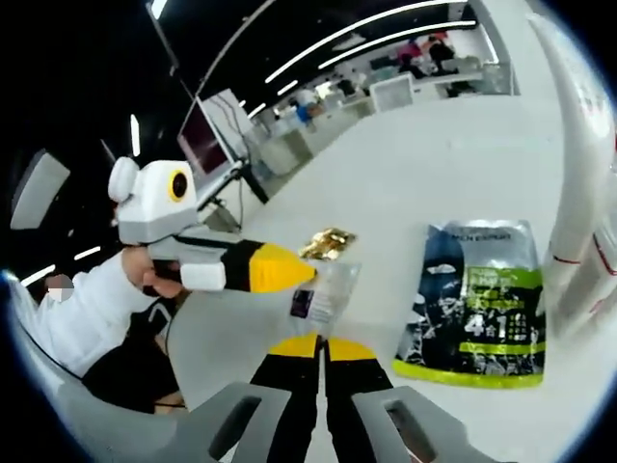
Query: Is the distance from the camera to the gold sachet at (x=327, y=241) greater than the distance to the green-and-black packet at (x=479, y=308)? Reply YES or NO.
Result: YES.
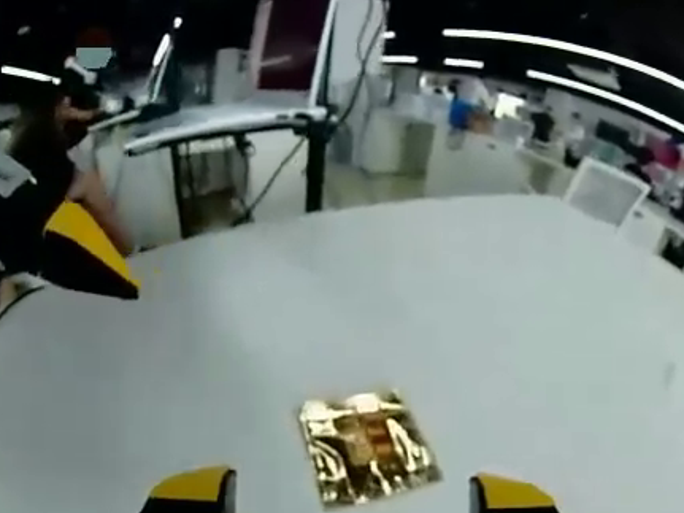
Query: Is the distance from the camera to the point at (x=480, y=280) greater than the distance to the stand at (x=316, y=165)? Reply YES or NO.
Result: NO.
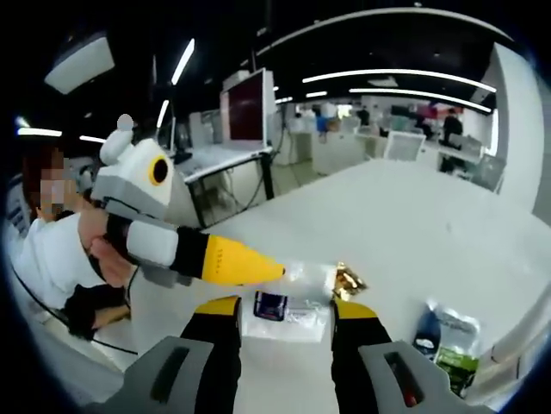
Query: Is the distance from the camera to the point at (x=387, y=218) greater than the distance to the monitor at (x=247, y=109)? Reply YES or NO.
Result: NO.
